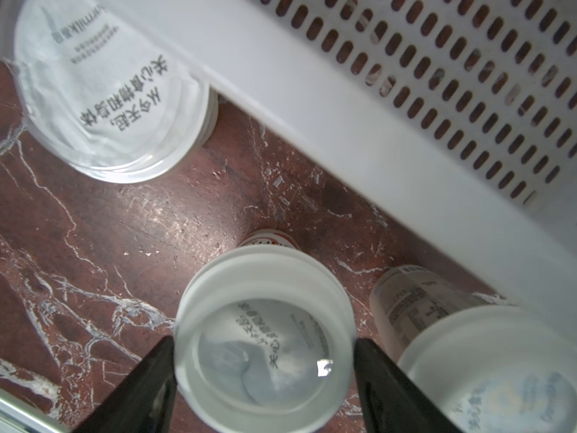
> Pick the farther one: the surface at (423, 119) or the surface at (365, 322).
surface at (365, 322)
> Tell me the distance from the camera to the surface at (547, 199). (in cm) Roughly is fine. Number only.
15
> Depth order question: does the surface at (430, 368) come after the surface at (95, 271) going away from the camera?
no
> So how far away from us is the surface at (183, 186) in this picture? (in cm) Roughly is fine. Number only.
15
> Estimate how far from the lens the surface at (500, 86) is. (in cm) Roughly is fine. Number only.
14
